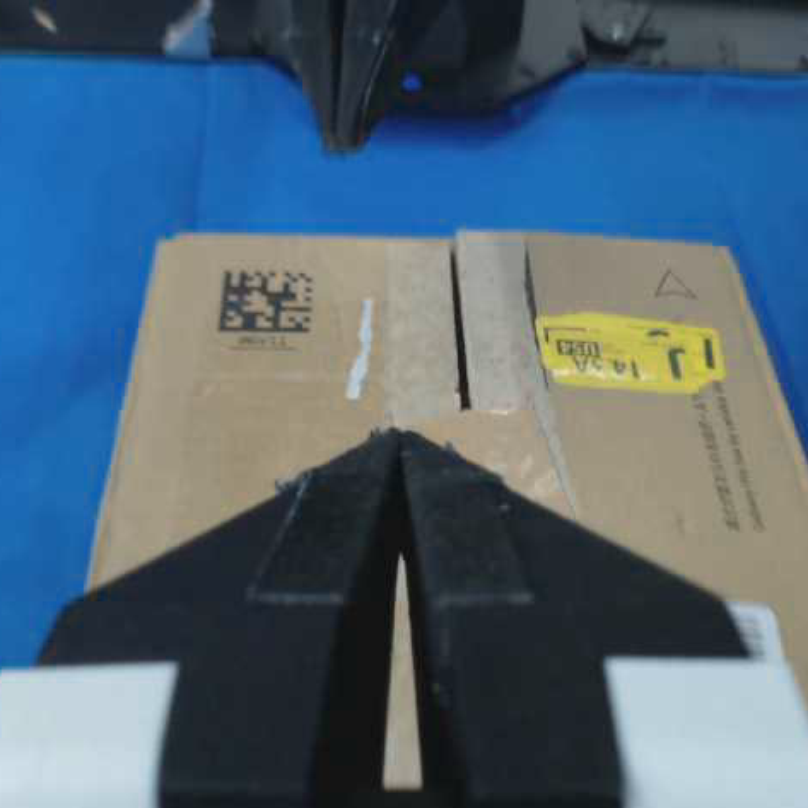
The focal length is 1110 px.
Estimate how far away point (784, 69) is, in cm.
71.6
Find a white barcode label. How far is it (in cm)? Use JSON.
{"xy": [759, 627], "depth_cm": 29.8}
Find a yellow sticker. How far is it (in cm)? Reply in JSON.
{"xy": [607, 351], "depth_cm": 36.4}
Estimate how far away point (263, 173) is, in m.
0.602
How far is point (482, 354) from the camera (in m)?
0.359
